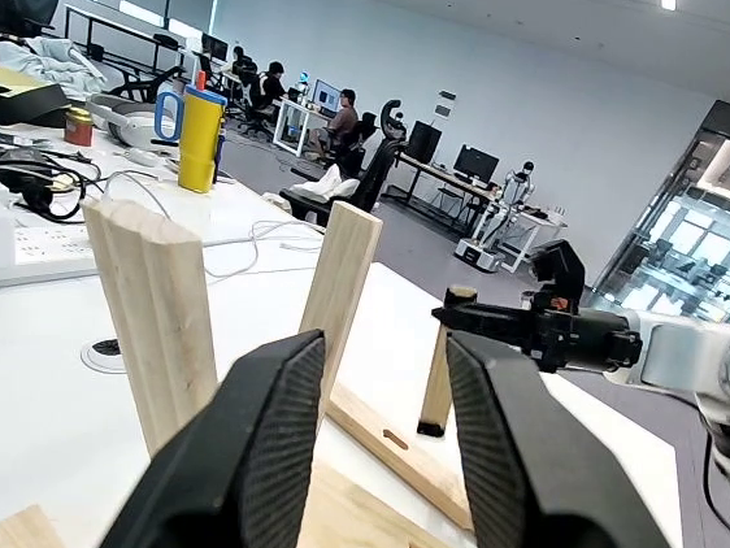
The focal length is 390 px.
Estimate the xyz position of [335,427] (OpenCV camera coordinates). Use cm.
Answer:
(-3.1, 16.4, 40.5)

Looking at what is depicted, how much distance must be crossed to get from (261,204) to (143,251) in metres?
0.948

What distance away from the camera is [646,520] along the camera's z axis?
4.5 centimetres

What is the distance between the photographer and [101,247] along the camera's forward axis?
0.143 metres

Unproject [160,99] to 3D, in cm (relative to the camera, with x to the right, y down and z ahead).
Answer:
(-43.4, -36.7, 90.6)

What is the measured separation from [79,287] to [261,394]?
52.0 cm

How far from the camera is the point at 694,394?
285mm

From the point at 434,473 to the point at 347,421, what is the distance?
0.103 m

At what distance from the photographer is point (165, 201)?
828 mm

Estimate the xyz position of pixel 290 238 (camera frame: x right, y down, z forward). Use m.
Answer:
(-0.165, -0.077, 0.894)

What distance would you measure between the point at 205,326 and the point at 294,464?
101 millimetres

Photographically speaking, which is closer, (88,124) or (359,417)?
(359,417)

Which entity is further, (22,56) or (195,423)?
(22,56)

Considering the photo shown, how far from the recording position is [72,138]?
0.946 metres

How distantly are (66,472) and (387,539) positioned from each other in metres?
0.241

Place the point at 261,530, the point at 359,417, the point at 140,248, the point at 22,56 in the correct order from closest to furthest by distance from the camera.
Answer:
1. the point at 261,530
2. the point at 140,248
3. the point at 359,417
4. the point at 22,56

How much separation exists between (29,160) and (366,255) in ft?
2.413

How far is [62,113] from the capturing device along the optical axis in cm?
98.5

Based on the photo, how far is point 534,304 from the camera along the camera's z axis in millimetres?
300

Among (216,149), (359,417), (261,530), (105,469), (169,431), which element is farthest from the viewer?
(216,149)

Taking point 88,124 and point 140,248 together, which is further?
point 88,124

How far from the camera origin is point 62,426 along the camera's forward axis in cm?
31.2

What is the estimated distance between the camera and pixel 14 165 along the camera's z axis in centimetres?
65.8
